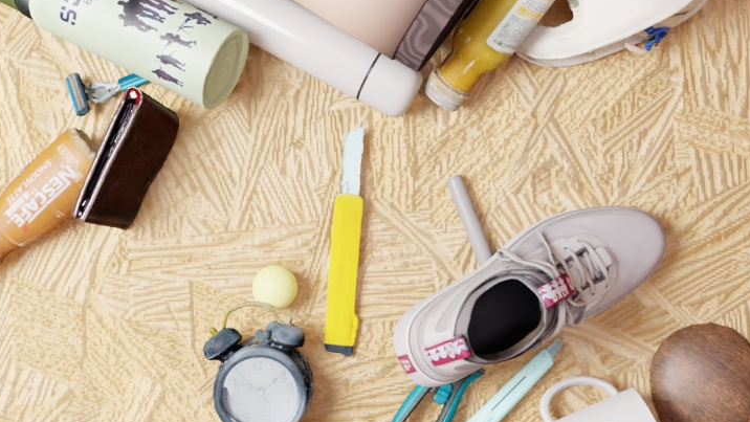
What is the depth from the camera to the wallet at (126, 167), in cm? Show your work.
Edges: (157, 101), (100, 225)
Physical size across the view ≈ 11.9 cm
Size in pixels = √((157 − 100)² + (225 − 101)²) = 136 px
Focal length ≈ 960 px
Depth = focal length × physical size ÷ size in pixels = 960 × 11.9 ÷ 136 = 84.0 cm
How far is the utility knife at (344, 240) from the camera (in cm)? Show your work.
Edges: (354, 129), (339, 353)
Physical size across the view ≈ 20.2 cm
Size in pixels = √((354 − 339)² + (353 − 129)²) = 225 px
Depth = focal length × physical size ÷ size in pixels = 960 × 20.2 ÷ 225 = 86.2 cm
